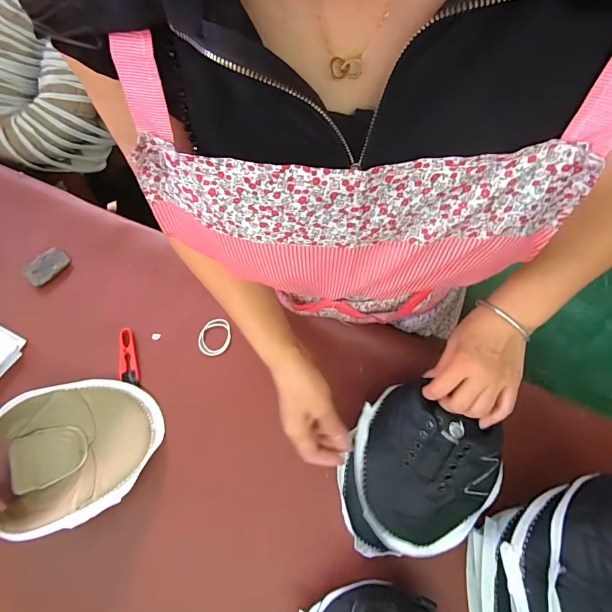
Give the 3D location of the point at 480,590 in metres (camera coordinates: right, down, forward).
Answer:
(0.207, 0.336, 0.489)

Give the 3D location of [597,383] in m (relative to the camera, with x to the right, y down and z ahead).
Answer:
(0.956, 0.249, 1.302)

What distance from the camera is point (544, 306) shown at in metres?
0.42

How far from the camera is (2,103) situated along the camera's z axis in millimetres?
844

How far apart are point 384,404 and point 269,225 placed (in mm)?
343

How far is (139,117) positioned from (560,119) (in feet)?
0.76

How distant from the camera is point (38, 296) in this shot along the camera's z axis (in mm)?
630

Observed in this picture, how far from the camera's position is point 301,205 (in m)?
0.24

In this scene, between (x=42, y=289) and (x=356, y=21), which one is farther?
(x=42, y=289)

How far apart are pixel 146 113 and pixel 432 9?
0.532 ft

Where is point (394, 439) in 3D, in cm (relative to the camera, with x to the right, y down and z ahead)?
(10.8, 16.2, 49.4)

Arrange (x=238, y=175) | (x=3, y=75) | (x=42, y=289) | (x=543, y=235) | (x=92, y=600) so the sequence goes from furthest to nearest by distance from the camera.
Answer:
(x=3, y=75) > (x=42, y=289) > (x=92, y=600) > (x=543, y=235) > (x=238, y=175)

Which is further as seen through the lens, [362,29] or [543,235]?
[543,235]

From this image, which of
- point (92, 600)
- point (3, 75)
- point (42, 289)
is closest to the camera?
point (92, 600)

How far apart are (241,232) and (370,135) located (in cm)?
11.1

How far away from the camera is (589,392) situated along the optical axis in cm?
129.2

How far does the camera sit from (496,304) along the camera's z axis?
0.44m

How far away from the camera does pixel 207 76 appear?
20.6 centimetres

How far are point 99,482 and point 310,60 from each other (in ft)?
1.82

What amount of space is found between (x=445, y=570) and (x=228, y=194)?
546 mm

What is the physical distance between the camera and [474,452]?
452 millimetres

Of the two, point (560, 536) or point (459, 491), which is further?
point (459, 491)

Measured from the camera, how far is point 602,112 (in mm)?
187
